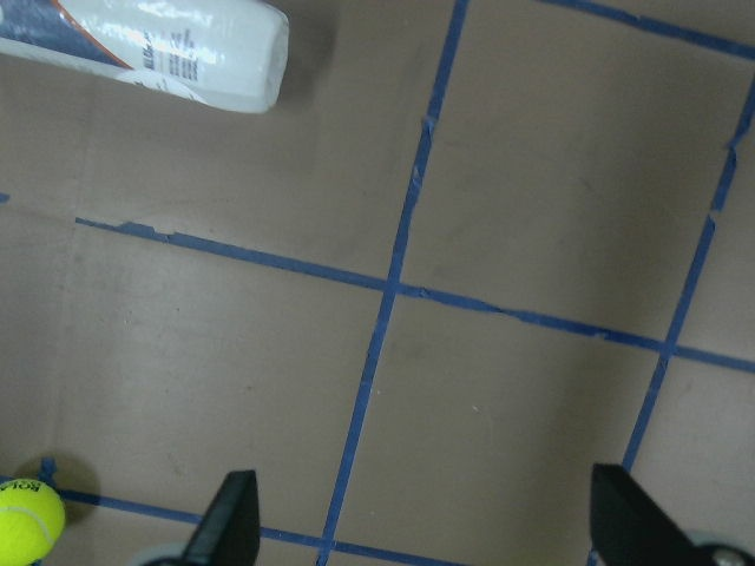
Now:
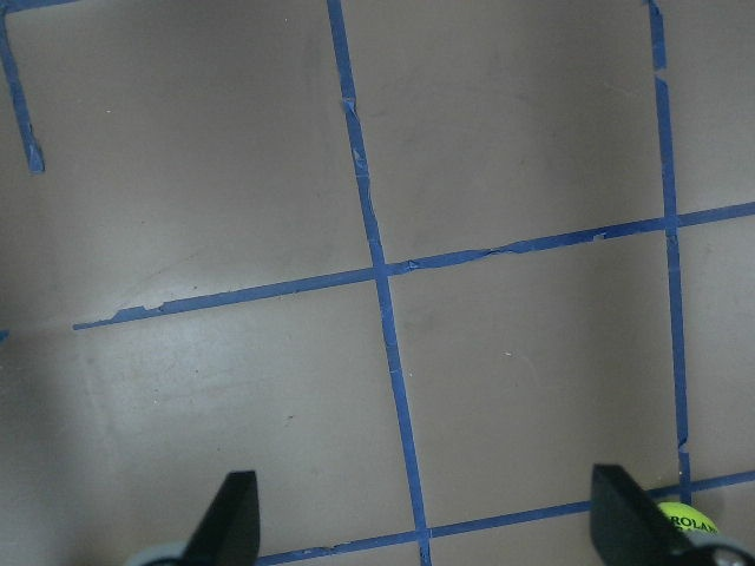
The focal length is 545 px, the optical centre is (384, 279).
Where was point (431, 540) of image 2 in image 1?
[331, 552]
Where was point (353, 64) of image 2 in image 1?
[448, 87]
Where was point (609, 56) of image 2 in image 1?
[677, 179]
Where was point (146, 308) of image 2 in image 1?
[156, 230]
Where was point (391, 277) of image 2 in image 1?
[398, 296]
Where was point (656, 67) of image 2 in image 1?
[712, 207]
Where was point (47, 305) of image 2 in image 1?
[59, 188]
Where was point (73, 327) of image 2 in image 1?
[76, 219]
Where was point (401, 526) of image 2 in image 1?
[309, 529]
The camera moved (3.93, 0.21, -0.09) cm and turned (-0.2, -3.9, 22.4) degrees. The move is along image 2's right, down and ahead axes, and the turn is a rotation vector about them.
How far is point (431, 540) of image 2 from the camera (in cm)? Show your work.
In image 1: (331, 552)
Lens distortion: small
Without the rotation = (331, 552) rotated by (0.2, 3.9, -22.4) degrees = (475, 543)
Shift in x = 475 − 431 = 44 px
Pixels from centre = 475 − 384 = 91 px
Depth = (focal length × move right − pixels from centre × move ahead) / shift = (545 × 3.93 − 91 × (-0.09)) / 44 = (2141.85 − (-8.19)) / 44 = 2150.04 / 44 = 48.9 cm
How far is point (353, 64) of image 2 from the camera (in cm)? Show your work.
In image 1: (448, 87)
Lens distortion: small
Without the rotation = (448, 87) rotated by (0.2, 3.9, -22.4) degrees = (406, 67)
Shift in x = 406 − 353 = 53 px
Pixels from centre = 406 − 384 = 22 px
Depth = (focal length × move right − pixels from centre × move ahead) / shift = (545 × 3.93 − 22 × (-0.09)) / 53 = (2141.85 − (-1.98)) / 53 = 2143.83 / 53 = 40.4 cm
